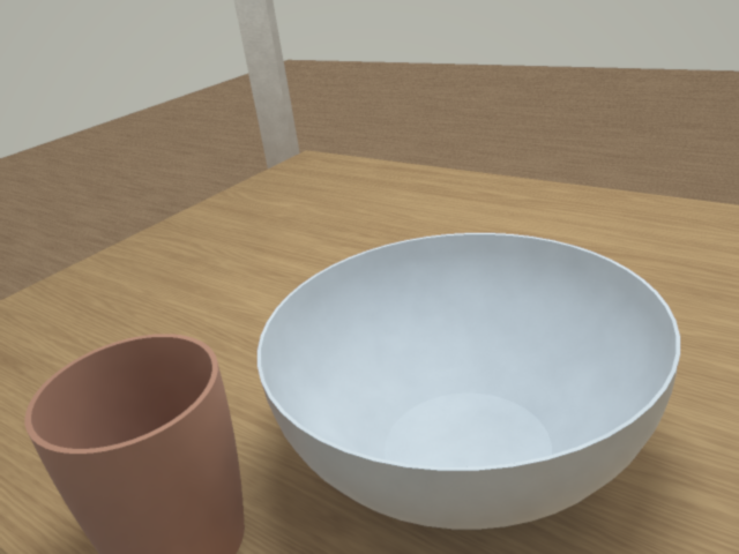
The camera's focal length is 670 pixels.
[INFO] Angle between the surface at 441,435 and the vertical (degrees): 90
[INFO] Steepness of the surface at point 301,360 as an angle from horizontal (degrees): 65
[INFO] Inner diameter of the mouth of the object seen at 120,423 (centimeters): 8.7
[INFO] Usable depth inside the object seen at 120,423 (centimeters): 10.9
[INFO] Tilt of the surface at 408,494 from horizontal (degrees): 80
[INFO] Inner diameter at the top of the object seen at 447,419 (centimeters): 22.4
